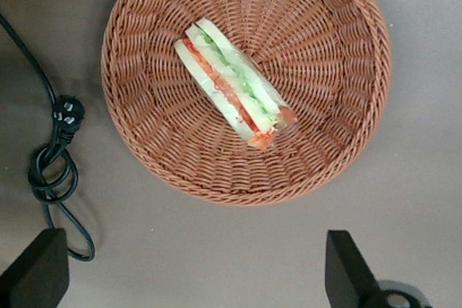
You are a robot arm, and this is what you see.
What is the up/down distance the TCP must travel in the tool frame to align with the sandwich?
0.5 inches up.
Which direction and how far sideways to align the fingertips with the sandwich?
0.9 inches right.
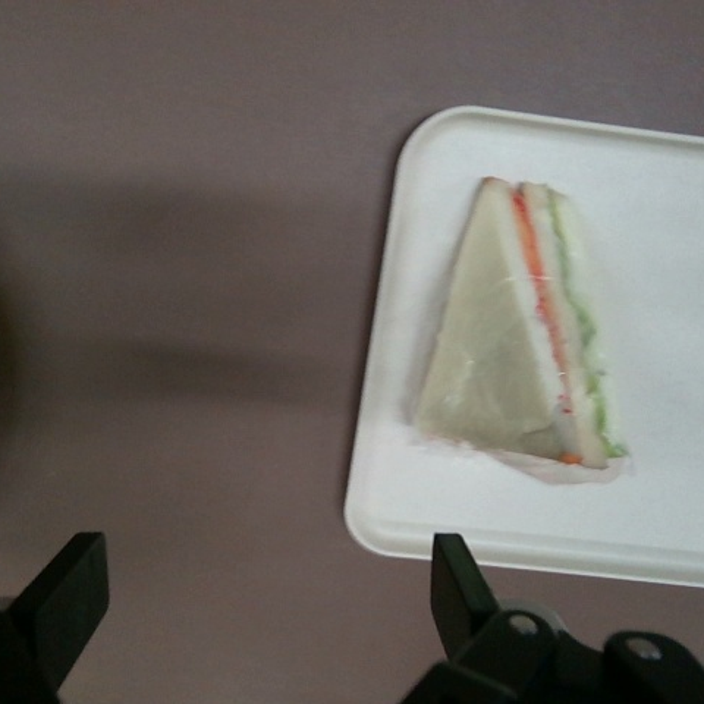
What is the up/down distance the TCP must travel in the tool frame to align with the sandwich located at (515, 382)?
0.8 inches up.
Which direction and how far sideways to align the fingertips with the sandwich located at (515, 382)?
4.4 inches right.
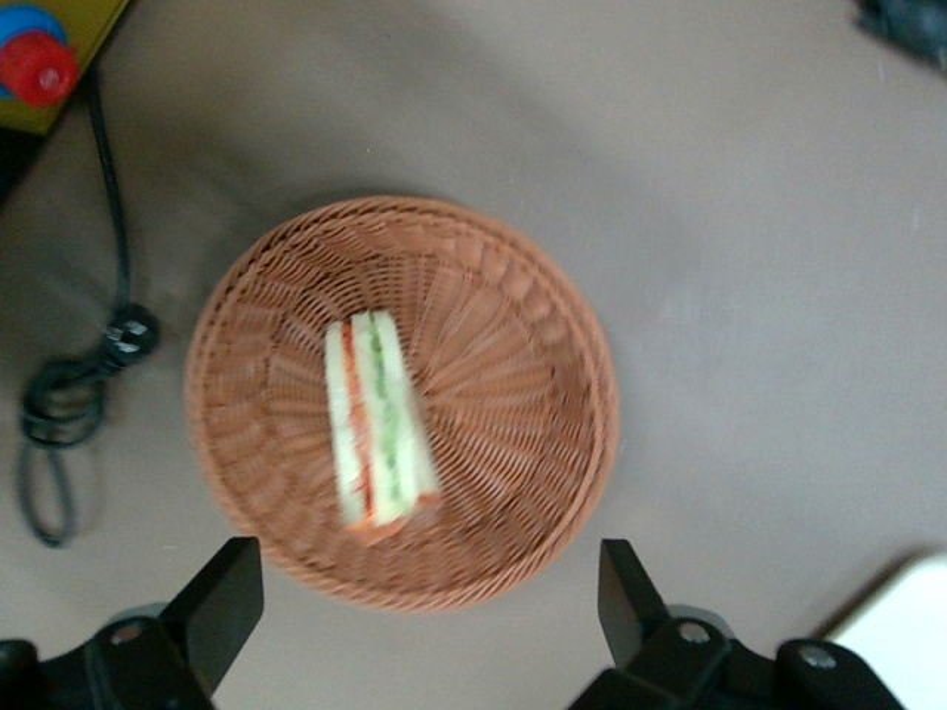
What is the up/down distance the TCP must travel in the tool frame to align with the reddish-brown wicker basket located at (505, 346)?
0.9 inches up.
Which direction and how far sideways to align the fingertips with the reddish-brown wicker basket?
1.3 inches right.
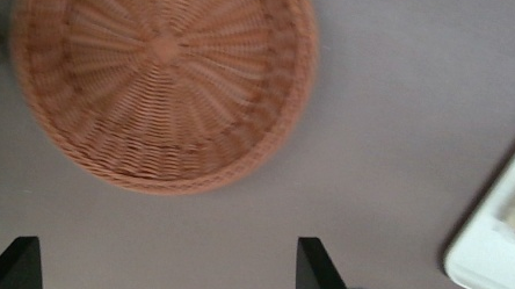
What is the up/down distance the TCP must travel in the tool frame to align with the reddish-brown wicker basket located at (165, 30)?
2.8 inches up.
Which direction and how far sideways to align the fingertips with the reddish-brown wicker basket?
1.1 inches left.
